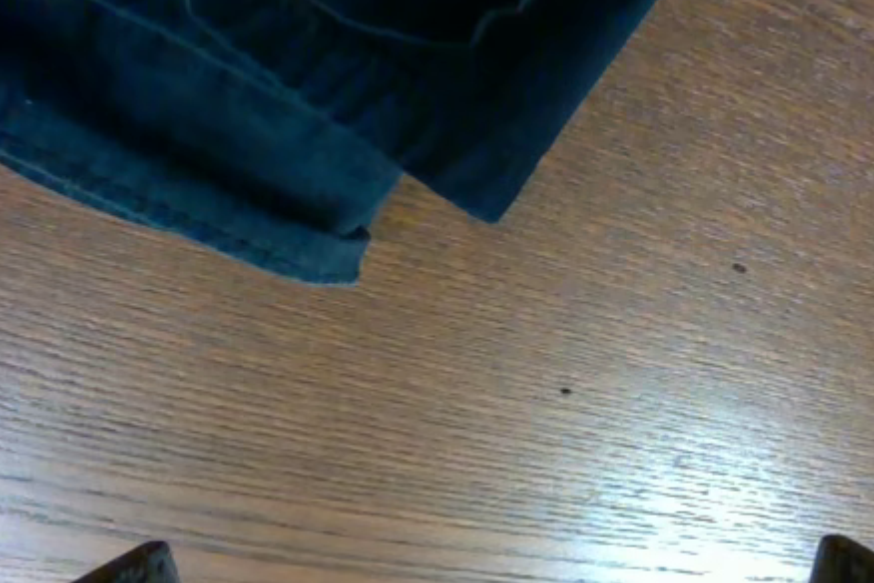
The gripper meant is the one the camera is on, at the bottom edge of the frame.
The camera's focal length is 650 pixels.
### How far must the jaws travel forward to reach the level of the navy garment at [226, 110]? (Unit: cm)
About 3.5 centimeters

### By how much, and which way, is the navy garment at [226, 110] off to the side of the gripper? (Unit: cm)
Left 4.2 centimeters

